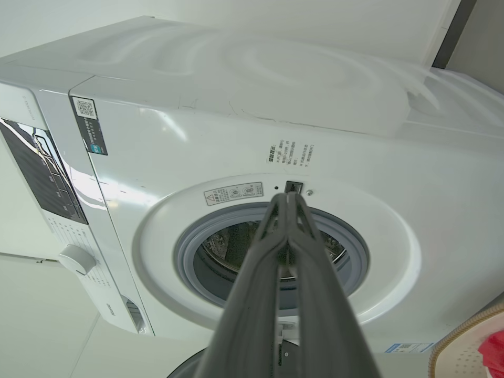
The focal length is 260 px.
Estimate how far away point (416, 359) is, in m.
0.747
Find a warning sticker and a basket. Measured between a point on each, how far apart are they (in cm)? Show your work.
Warning sticker: at (245, 190), depth ≈ 34.6 cm
Basket: at (455, 363), depth ≈ 49.0 cm
Difference in the image plane ≈ 51.8 cm
Depth difference = 49.0 - 34.6 = 14.4 cm
Distance = sqrt(difference in the image plane^2 + depth difference^2) = sqrt(51.8^2 + 14.4^2) = 53.8 cm
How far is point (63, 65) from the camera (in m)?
0.288
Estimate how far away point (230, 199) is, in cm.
35.8
